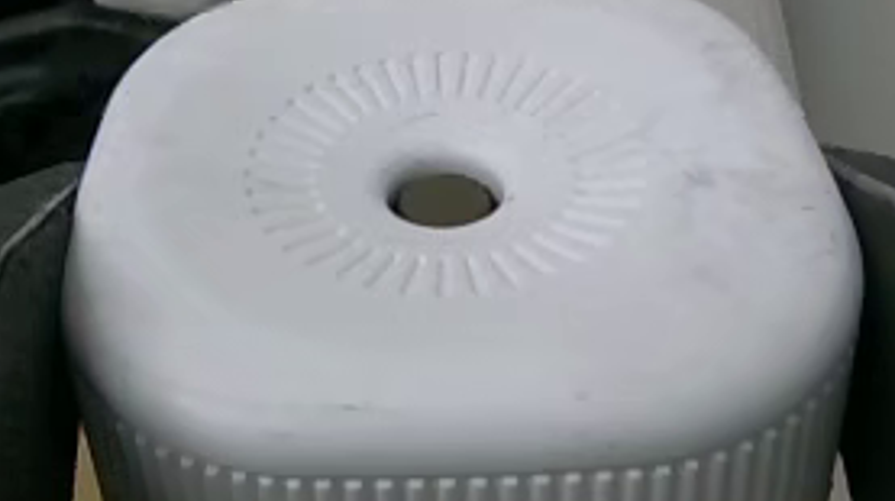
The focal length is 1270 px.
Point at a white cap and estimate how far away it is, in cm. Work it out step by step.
Location: (470, 492)
Edges: (82, 383), (844, 383)
Size in the image = 844 - 82 = 762 px
Physical size ≈ 4.8 cm
Distance = focal length * physical size / size in the image = 1270 * 4.8 / 762 = 8.0 cm
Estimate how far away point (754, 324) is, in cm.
7.7
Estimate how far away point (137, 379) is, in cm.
7.9
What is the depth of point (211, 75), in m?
0.106
